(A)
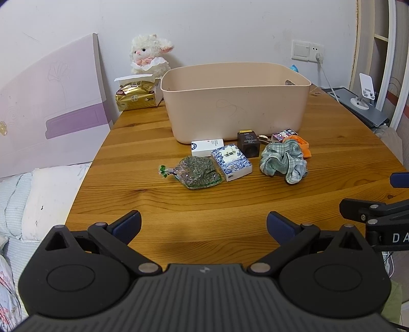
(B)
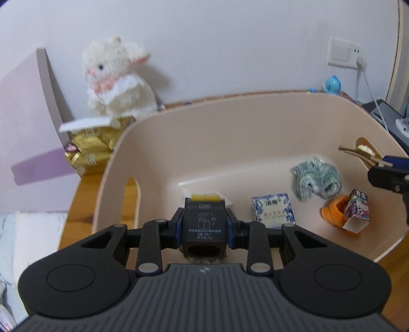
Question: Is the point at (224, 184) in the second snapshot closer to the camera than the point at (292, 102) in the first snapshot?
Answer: yes

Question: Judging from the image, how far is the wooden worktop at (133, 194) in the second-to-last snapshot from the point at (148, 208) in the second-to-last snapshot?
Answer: 0.044 metres

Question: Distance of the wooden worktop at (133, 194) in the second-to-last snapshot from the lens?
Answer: 0.290 metres

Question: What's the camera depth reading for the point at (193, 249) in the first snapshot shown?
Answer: 0.216 metres

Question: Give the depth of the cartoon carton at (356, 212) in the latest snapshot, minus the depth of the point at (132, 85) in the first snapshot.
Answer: -0.366 metres

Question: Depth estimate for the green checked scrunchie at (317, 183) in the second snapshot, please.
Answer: 0.201 metres

